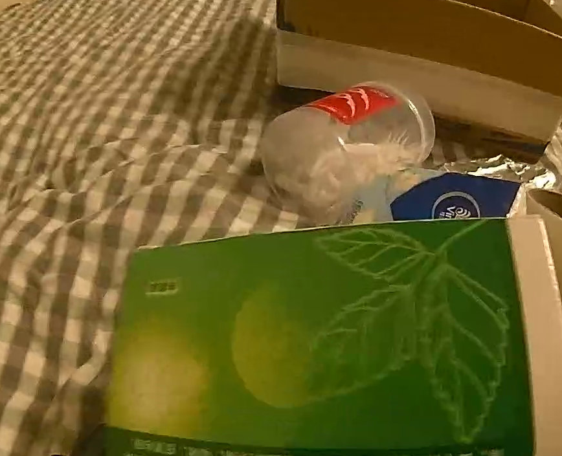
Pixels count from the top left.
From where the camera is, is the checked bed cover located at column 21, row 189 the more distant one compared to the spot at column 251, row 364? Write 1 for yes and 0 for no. 1
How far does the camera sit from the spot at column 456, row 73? 0.231 m
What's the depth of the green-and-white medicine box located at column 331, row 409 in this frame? 0.065 m
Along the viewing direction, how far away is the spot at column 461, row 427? 0.056 m
